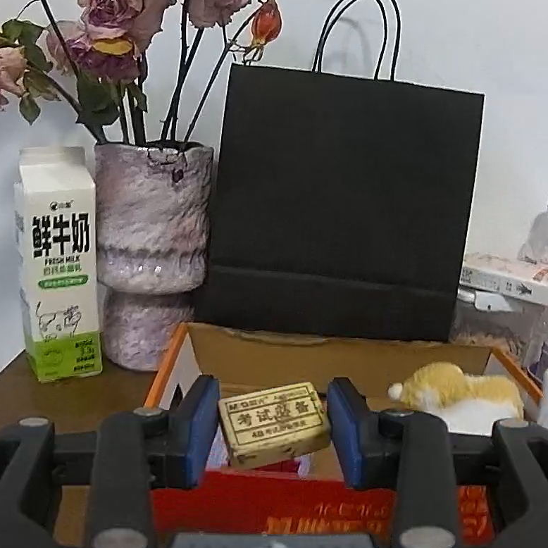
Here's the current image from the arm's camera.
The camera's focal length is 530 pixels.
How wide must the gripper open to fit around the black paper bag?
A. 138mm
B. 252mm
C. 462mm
B
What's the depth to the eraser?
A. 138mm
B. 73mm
A
